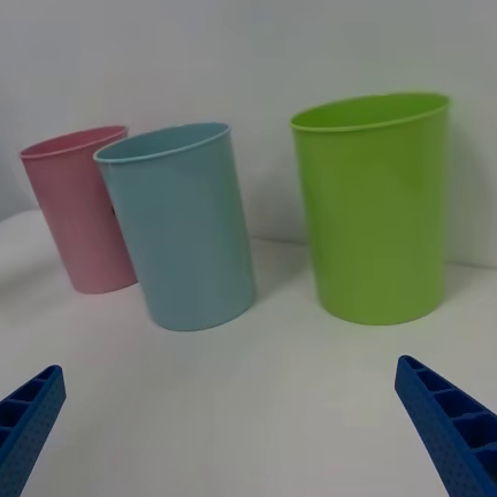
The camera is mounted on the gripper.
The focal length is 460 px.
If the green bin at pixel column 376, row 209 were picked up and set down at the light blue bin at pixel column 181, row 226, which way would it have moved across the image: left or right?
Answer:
left
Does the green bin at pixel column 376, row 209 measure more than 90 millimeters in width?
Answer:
yes
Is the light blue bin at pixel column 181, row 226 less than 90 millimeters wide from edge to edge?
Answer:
no
